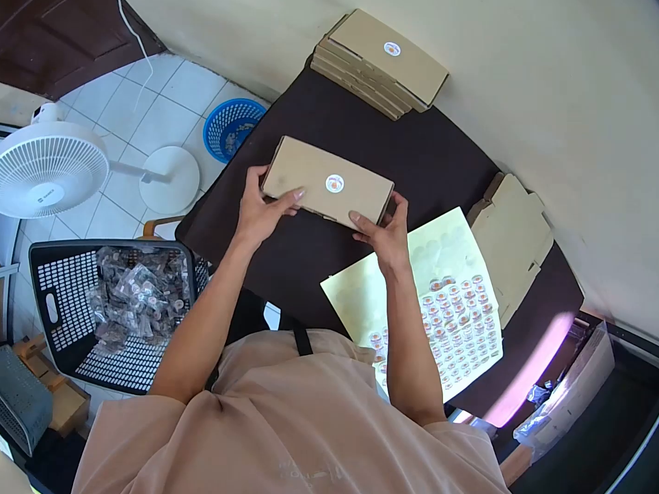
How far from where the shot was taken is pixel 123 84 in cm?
111.6

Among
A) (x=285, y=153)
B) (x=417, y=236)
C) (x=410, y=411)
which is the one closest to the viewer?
(x=410, y=411)

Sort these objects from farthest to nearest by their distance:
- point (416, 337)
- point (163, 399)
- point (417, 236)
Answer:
1. point (417, 236)
2. point (416, 337)
3. point (163, 399)

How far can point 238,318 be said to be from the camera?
1.006 meters

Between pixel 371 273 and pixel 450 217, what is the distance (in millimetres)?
199

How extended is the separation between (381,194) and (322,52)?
0.281m

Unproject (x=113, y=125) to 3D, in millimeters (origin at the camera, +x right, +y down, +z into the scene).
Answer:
(-1190, -702, 1146)

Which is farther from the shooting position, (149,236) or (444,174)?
(149,236)

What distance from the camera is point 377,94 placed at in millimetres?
473

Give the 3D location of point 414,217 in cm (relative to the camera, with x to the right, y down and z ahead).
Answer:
(18.2, -6.3, 59.2)

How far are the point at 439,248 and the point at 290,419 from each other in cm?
43.7

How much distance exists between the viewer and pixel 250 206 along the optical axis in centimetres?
42.8

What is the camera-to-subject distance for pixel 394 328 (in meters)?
0.422

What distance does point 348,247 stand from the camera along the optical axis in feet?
1.847

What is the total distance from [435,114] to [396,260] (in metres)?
0.345

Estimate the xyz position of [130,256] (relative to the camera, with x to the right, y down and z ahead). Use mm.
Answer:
(-671, 30, 798)

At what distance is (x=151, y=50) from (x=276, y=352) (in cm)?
164.1

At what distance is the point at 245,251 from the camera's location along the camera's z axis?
1.330 ft

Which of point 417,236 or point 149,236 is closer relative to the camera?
point 417,236

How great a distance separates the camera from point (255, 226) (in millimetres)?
418

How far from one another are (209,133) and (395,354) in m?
1.054

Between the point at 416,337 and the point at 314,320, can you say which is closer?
the point at 416,337

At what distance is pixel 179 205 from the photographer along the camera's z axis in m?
1.247
